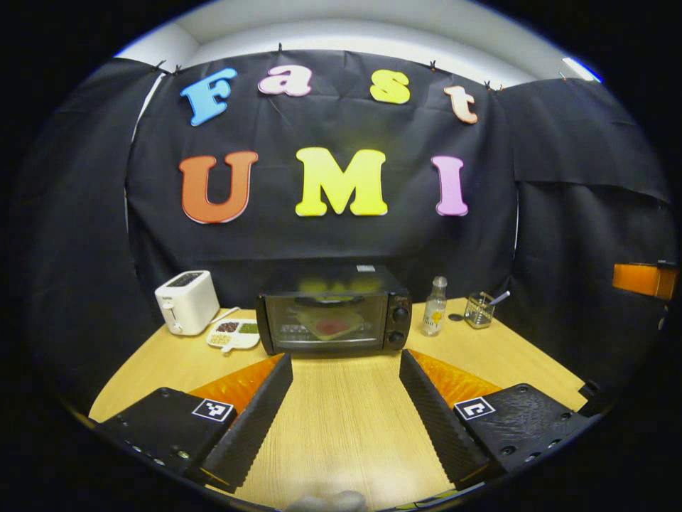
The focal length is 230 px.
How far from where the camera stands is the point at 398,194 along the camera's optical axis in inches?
32.28

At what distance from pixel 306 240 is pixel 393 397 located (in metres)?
0.616

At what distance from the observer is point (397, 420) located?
0.293m

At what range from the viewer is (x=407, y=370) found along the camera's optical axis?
126mm

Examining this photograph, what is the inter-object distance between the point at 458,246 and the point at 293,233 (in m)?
0.675

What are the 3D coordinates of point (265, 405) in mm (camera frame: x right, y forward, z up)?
(-40, 88, -87)

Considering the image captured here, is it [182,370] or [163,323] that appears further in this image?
[163,323]

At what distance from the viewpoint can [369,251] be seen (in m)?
0.824

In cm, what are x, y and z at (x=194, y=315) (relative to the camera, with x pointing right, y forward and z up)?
(-40.5, 51.1, -18.2)

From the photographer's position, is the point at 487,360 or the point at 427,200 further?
the point at 427,200

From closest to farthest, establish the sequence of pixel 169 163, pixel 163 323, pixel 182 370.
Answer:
pixel 182 370, pixel 169 163, pixel 163 323

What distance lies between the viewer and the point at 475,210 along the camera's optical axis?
860 millimetres

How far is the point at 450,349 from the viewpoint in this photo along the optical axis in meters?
0.492

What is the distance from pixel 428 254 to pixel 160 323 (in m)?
1.180

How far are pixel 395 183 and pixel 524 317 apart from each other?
3.058 ft

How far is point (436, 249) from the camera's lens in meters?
0.861

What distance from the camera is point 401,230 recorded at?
830 mm

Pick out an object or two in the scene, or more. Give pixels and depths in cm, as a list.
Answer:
- oven (334,311): 46.6 cm
- desk (343,419): 30.3 cm
